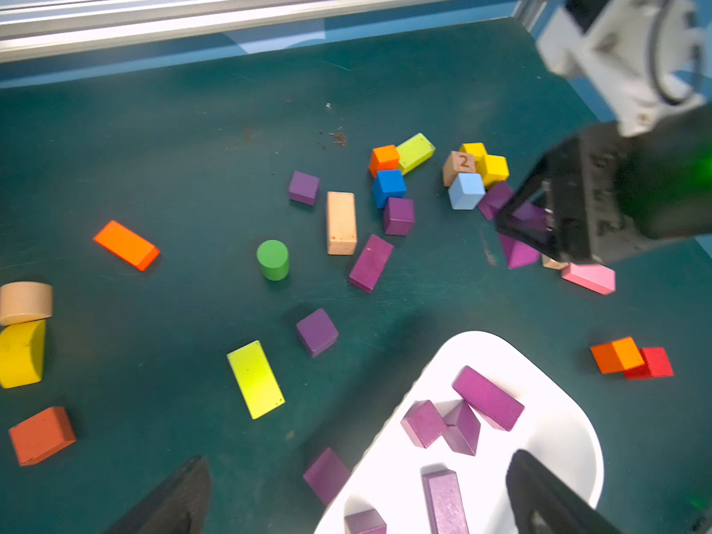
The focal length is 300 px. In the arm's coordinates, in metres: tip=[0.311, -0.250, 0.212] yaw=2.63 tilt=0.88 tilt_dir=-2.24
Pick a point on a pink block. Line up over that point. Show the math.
Pink block: pixel (596, 277)
Where the gripper would land: (317, 434)
Offset right in the image ≈ 0.333 m
Offset up in the image ≈ 0.164 m
Image right, in the arm's axes = (cos(yaw), sin(yaw)) = (cos(2.63), sin(2.63)) = (-0.872, 0.490)
Image up, in the arm's axes = (-sin(yaw), cos(yaw)) = (-0.490, -0.872)
Move = offset right × image right + offset up × image up = 0.333 × (-0.872, 0.490) + 0.164 × (-0.490, -0.872) = (-0.371, 0.020) m
Target = tip + move = (0.311, -0.250) + (-0.371, 0.020) = (-0.060, -0.230) m
Distance to move = √((-0.371)² + 0.020²) = 0.372 m
Already lined up (within 0.02 m)? 0.372 ≥ 0.02, so no
